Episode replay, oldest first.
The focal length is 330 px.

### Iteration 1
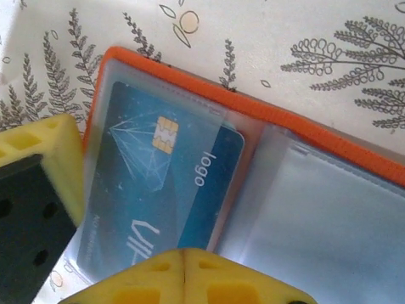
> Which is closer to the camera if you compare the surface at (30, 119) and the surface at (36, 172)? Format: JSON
{"result": "surface at (36, 172)"}
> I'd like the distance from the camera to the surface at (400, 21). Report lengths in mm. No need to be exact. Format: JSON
{"result_mm": 84}
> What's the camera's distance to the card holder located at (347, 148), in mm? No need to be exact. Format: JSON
{"result_mm": 94}
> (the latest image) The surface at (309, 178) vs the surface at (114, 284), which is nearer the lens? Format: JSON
{"result": "surface at (114, 284)"}
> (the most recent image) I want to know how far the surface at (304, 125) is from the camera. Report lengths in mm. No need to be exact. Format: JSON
{"result_mm": 98}

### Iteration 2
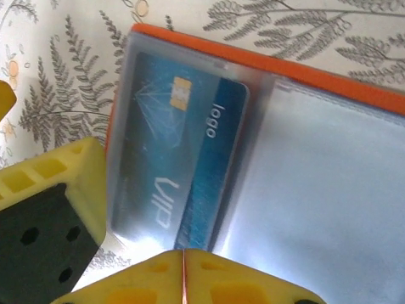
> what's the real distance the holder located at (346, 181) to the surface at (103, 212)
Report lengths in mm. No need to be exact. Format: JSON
{"result_mm": 87}

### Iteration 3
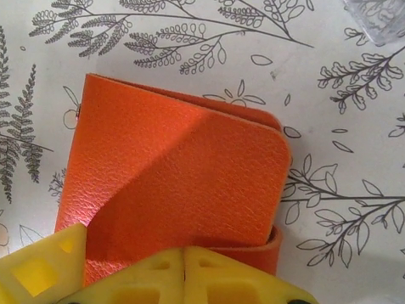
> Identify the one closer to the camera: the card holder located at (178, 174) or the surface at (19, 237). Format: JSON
{"result": "card holder located at (178, 174)"}
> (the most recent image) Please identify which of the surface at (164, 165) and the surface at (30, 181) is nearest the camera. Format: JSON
{"result": "surface at (164, 165)"}
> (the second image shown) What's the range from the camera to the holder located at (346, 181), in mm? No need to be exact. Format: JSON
{"result_mm": 97}
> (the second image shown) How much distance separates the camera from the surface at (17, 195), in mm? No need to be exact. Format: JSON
{"result_mm": 99}
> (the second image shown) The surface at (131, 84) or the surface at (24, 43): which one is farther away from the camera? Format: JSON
{"result": "surface at (24, 43)"}
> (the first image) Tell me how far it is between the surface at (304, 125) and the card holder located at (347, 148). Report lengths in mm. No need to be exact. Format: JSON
{"result_mm": 13}
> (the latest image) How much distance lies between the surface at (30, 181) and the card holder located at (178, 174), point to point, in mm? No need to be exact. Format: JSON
{"result_mm": 78}
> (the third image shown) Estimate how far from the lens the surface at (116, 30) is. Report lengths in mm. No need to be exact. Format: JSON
{"result_mm": 118}
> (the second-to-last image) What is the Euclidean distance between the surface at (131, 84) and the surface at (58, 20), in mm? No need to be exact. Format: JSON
{"result_mm": 75}
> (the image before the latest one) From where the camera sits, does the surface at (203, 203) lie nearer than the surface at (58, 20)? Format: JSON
{"result": true}
